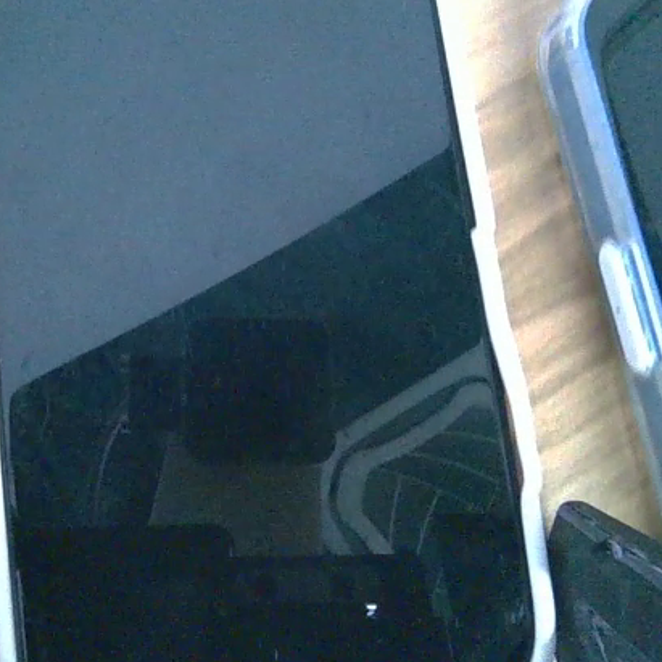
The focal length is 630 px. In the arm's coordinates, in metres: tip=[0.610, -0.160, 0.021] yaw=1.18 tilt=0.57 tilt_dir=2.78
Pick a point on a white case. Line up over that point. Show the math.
White case: at (224, 252)
Where the gripper would land: (242, 548)
Error right in the picture ≈ -0.002 m
Error up in the picture ≈ 0.045 m
Picture right, in the arm's axes = (cos(yaw), sin(yaw)) = (cos(1.18), sin(1.18)) = (0.381, 0.925)
Picture up, in the arm's axes = (-sin(yaw), cos(yaw)) = (-0.925, 0.381)
Move = error right × picture right + error up × picture up = -0.002 × (0.381, 0.925) + 0.045 × (-0.925, 0.381) = (-0.042, 0.015) m
New position = tip + move = (0.610, -0.160) + (-0.042, 0.015) = (0.568, -0.145) m
Distance to move = √((-0.042)² + 0.015²) = 0.045 m
Lined up before the move (within 0.02 m)? 0.045 ≥ 0.02, so no
